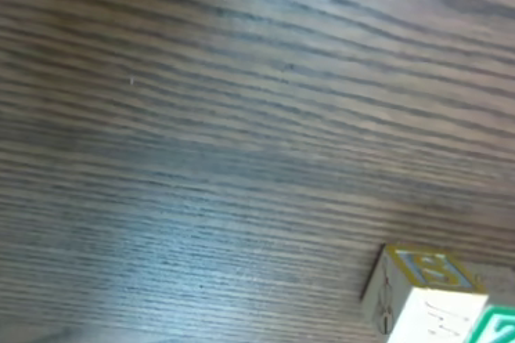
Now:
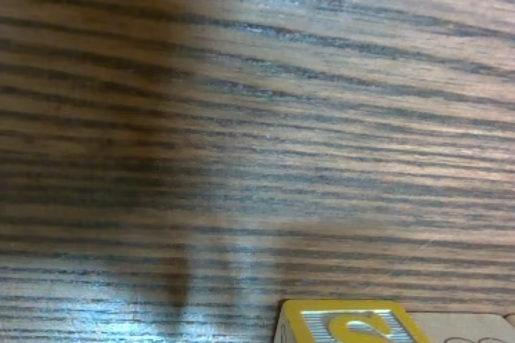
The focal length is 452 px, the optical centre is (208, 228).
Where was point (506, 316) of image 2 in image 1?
[513, 269]
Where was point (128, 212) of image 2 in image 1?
[301, 187]
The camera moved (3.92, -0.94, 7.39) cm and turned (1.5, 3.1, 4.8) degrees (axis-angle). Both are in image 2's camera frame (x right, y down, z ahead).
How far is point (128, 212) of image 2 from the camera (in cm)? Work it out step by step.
In image 1: (301, 187)
Lens distortion: small
Without the rotation = (301, 187) rotated by (-1.5, -3.1, -4.8) degrees = (272, 193)
Parallax in x = 272 - 128 = 144 px
Pixels from centre = 272 - 208 = 64 px
Depth = (focal length * move right - pixels from centre * move ahead) / parallax = (452 * 3.92 - 64 * 7.39) / 144 = (1771.84 - 472.96) / 144 = 1298.88 / 144 = 9.0 cm
